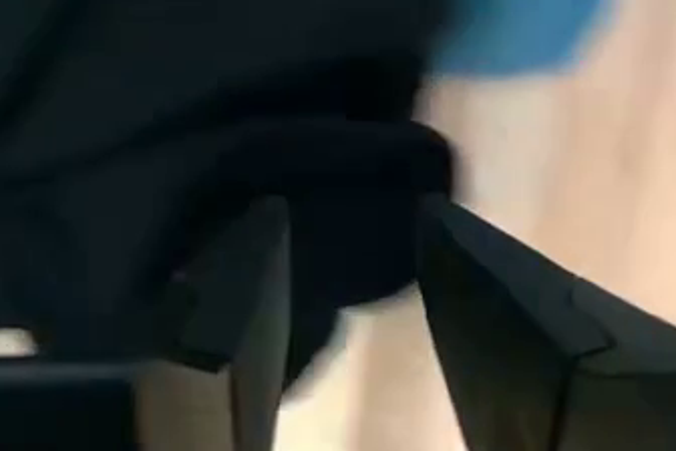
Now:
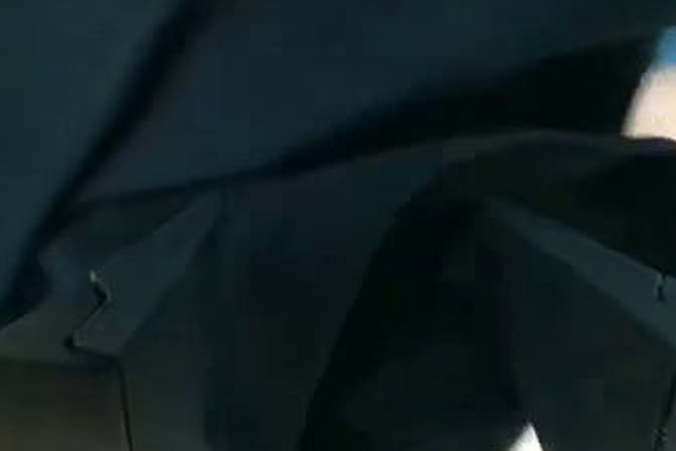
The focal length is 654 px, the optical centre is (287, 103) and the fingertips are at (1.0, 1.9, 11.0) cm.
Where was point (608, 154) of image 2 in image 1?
[381, 138]
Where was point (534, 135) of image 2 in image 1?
[316, 127]
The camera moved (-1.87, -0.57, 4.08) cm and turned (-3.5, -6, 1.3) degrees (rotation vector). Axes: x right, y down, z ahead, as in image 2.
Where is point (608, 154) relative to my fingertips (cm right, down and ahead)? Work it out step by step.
Match in image 1: (381, 138)
Lens distortion: small
With the camera's turn undone = (381, 138) rotated by (3.5, 6, -1.3) degrees = (452, 95)
Shift in x = 452 - 608 = -156 px
Pixels from centre = 452 - 287 = 165 px
Depth = (focal length * move right - pixels from centre * move ahead) / shift = (654 * (-1.87) - 165 * 4.08) / (-156) = (-1222.98 - 673.2) / (-156) = -1896.18 / (-156) = 12.2 cm
Right of the camera = (x - centre x) * depth / focal length = (608 - 287) * 12.2 / 654 = 6.0 cm
Down from the camera = (y - centre y) * depth / focal length = (154 - 103) * 12.2 / 654 = 1.0 cm
From the fingertips = (right, down, depth) - fingertips = (6.0, 1.0, 12.2) - (1.0, 1.9, 11.0) = (5.0, -0.9, 1.2) cm
Would the fingertips close on that exact spot? maybe
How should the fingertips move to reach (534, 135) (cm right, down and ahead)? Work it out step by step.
Match in image 1: (316, 127)
Lens distortion: small
With the camera's turn undone = (316, 127) rotated by (3.5, 6, -1.3) degrees = (385, 86)
Shift in x = 385 - 534 = -149 px
Pixels from centre = 385 - 287 = 98 px
Depth = (focal length * move right - pixels from centre * move ahead) / shift = (654 * (-1.87) - 98 * 4.08) / (-149) = (-1222.98 - 399.84) / (-149) = -1622.82 / (-149) = 10.9 cm
Right of the camera = (x - centre x) * depth / focal length = (534 - 287) * 10.9 / 654 = 4.1 cm
Down from the camera = (y - centre y) * depth / focal length = (135 - 103) * 10.9 / 654 = 0.5 cm
From the fingertips = (right, down, depth) - fingertips = (4.1, 0.5, 10.9) - (1.0, 1.9, 11.0) = (3.1, -1.4, -0.1) cm
Would the fingertips close on that exact spot? maybe
